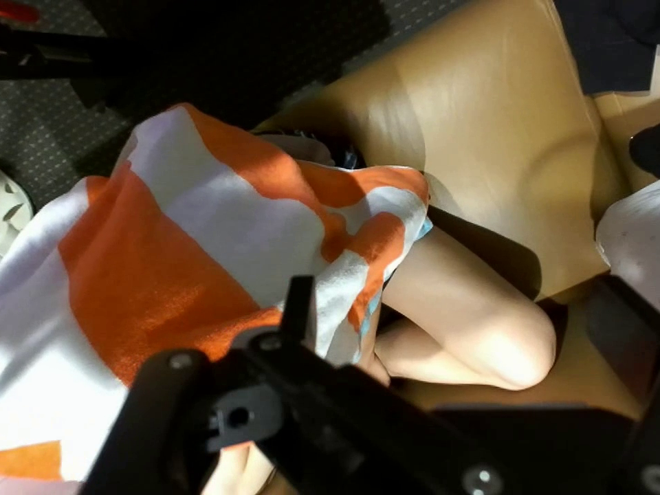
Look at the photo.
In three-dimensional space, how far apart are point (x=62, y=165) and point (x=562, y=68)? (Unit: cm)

128.2 centimeters

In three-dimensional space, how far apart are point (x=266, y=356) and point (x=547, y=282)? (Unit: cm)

77.2 centimeters

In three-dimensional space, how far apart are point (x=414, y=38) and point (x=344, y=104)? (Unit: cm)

14.8 centimeters

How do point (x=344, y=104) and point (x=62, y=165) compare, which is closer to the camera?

Point (x=344, y=104)

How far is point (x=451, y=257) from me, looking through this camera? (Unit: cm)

70.3 centimeters

